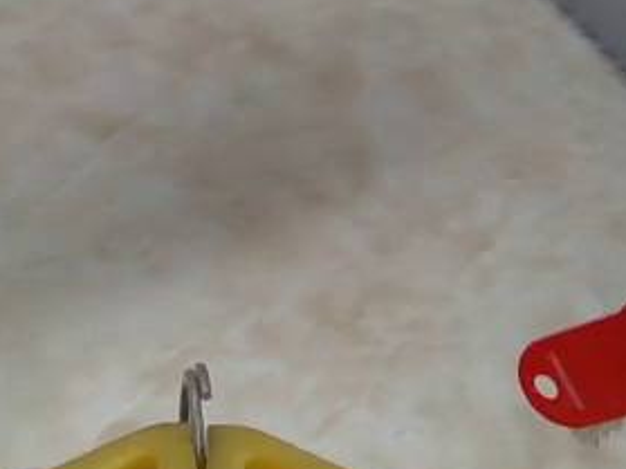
[request] Range to the spot at x=602, y=1?
[reply] ~883 mm
[request] Find the distance between the spot at x=499, y=68 and the camera.
[reply] ~735 mm
[request] What is the depth value of the spot at x=353, y=357?
[reply] ~499 mm
[request] What depth does the camera see the spot at x=461, y=456 at?
[reply] ~494 mm
[request] Give me the range from the camera to the spot at x=573, y=158.
[reply] ~705 mm
[request] distance from camera to the spot at x=474, y=207?
[reply] ~618 mm
